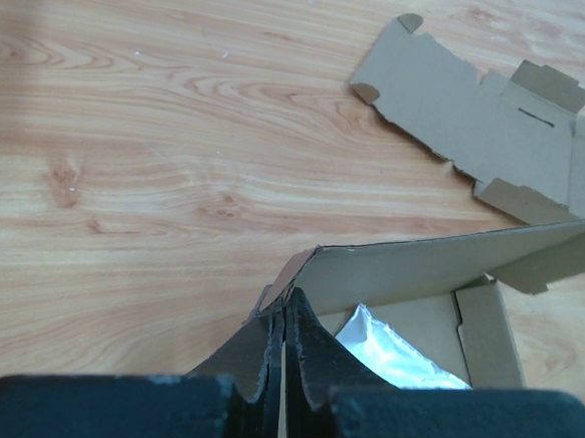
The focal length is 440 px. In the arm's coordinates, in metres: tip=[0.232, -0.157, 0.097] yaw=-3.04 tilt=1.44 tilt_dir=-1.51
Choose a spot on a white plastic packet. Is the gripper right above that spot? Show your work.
White plastic packet: at (376, 346)
Spot straight below the gripper: (229, 365)
Offset right in the picture ≈ 0.069 m
Offset up in the picture ≈ 0.009 m
Picture right, in the arm's axes = (cos(yaw), sin(yaw)) = (cos(-3.04), sin(-3.04)) = (-0.995, -0.101)
Picture up, in the arm's axes = (-sin(yaw), cos(yaw)) = (0.101, -0.995)
Move = offset right · picture right + offset up · picture up = 0.069 · (-0.995, -0.101) + 0.009 · (0.101, -0.995) = (-0.068, -0.016) m
Goal = tip + move = (0.232, -0.157) + (-0.068, -0.016) = (0.164, -0.173) m
Distance to move = √((-0.068)² + (-0.016)²) = 0.070 m
Lined up (within 0.02 m)? 0.070 ≥ 0.02, so no
